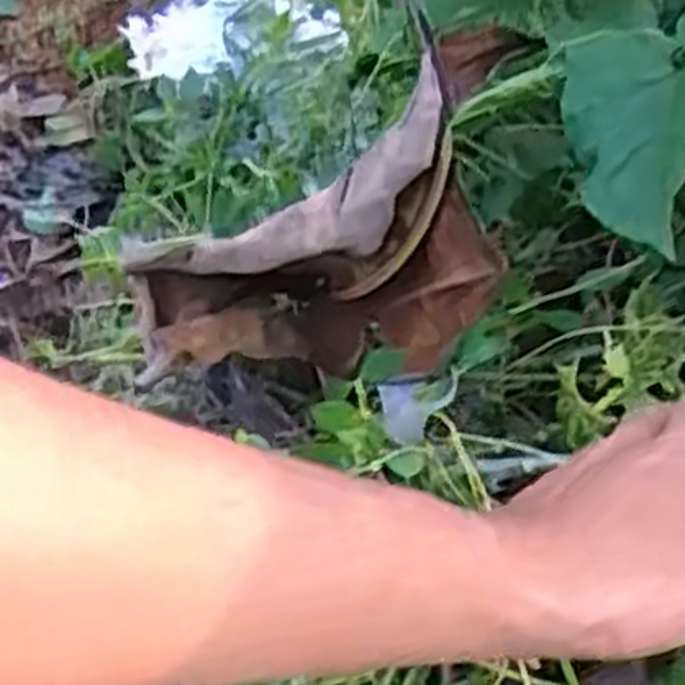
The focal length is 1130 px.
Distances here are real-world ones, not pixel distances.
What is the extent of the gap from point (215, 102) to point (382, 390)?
53.4 cm

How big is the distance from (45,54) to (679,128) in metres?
1.070

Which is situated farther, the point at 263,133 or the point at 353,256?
the point at 263,133

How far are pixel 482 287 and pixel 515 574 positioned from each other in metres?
0.326

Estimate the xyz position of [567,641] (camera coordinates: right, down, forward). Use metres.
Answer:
(0.066, 0.088, 0.333)

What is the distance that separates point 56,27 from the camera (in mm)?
1419

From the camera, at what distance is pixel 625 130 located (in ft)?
1.822

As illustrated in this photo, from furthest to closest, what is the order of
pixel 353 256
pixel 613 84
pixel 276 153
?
pixel 276 153, pixel 353 256, pixel 613 84

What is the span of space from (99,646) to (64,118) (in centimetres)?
117.2

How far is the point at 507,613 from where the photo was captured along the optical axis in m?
0.318

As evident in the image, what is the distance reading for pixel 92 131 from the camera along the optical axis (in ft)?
4.297

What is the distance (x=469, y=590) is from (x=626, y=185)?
0.945 feet

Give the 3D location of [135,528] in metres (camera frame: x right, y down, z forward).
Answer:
(-0.044, 0.040, 0.239)

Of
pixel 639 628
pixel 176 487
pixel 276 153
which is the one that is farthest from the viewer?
pixel 276 153

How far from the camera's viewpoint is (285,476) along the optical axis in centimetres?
28.1

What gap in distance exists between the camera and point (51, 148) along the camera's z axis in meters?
1.332

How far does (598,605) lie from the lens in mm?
334

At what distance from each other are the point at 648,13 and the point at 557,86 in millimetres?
63

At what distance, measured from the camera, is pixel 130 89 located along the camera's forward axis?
1277 mm

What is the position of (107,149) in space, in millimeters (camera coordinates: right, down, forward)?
(-270, -221, 1290)

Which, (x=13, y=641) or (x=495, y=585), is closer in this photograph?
(x=13, y=641)

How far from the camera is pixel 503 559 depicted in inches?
12.60

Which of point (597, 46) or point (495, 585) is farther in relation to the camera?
point (597, 46)
